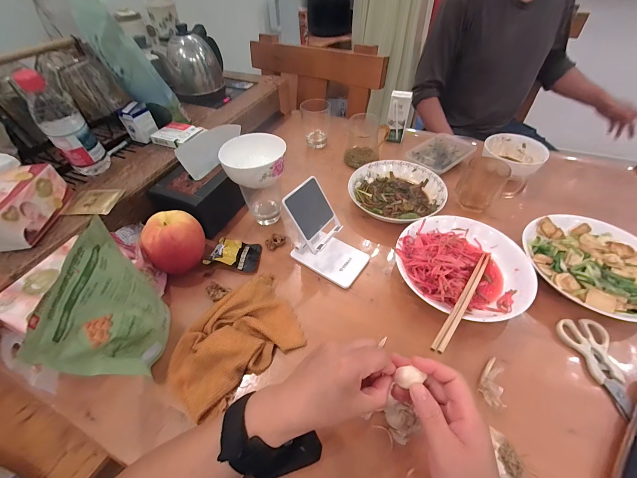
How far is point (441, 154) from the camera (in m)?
0.663
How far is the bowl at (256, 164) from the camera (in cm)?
48.0
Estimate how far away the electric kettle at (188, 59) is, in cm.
74.8
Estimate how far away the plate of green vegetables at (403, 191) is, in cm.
59.7
